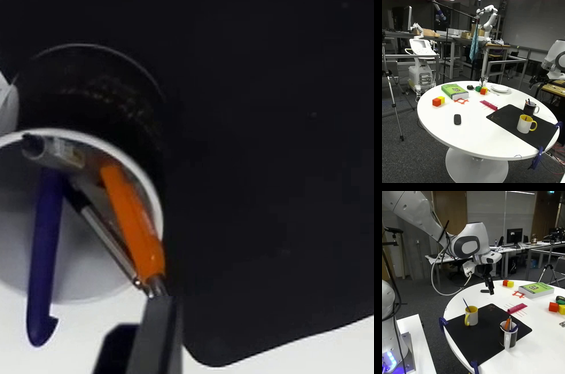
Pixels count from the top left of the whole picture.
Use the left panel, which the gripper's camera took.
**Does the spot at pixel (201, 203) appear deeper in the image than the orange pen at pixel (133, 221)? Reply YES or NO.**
YES.

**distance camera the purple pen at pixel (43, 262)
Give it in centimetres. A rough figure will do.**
35 cm.

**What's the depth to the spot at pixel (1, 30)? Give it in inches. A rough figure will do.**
16 in.

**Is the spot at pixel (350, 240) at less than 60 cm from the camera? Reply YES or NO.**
YES.

